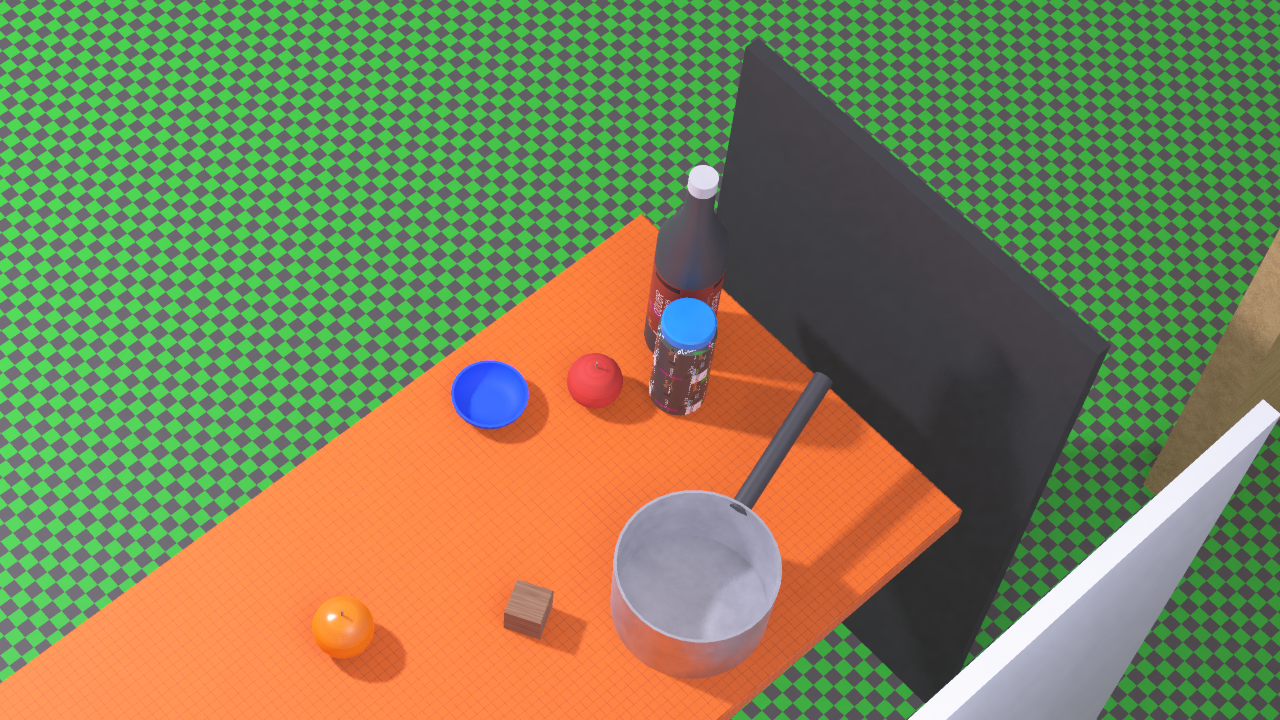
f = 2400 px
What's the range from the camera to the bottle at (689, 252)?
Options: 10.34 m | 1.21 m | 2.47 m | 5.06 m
2.47 m
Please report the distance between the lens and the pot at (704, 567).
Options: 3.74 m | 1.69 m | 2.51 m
2.51 m
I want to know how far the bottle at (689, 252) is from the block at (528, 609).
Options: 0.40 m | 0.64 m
0.40 m
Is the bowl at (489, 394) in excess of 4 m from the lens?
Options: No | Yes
No
